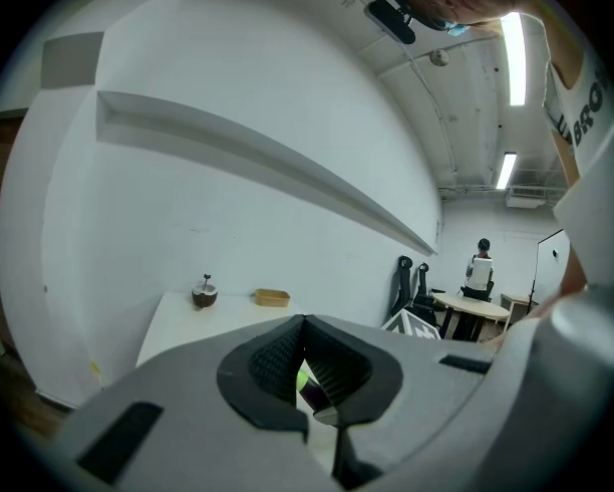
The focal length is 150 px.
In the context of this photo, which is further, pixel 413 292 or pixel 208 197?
pixel 413 292

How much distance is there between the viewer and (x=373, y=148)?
1099 mm

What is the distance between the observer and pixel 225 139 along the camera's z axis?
59.2cm

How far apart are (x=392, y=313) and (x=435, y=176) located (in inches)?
130.78

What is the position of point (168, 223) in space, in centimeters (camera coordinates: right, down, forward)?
(-60.1, -9.4, 51.2)

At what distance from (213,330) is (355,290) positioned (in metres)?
1.22

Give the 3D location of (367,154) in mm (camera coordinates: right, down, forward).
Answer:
(487, -730, 1048)

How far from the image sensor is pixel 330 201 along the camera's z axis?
1049 mm

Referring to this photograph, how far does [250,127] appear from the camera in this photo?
52.2cm

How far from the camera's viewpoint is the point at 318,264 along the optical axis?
3.379 ft

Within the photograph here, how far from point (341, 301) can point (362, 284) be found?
316 mm

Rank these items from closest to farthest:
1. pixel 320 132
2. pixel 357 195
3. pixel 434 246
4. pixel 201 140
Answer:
pixel 201 140 → pixel 320 132 → pixel 357 195 → pixel 434 246

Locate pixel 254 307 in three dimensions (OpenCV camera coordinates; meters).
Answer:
(-0.241, 0.286, 0.651)

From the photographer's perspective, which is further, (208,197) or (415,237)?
(415,237)

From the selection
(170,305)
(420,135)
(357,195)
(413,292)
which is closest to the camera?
(170,305)

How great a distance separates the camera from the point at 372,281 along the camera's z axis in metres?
1.53

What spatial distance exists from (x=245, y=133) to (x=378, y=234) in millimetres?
1457

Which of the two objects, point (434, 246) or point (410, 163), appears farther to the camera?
point (434, 246)

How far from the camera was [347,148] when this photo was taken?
0.90 m

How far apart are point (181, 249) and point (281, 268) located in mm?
523

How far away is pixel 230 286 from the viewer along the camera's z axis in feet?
2.28

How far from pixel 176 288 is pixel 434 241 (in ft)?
14.06

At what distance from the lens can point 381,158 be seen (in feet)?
3.90
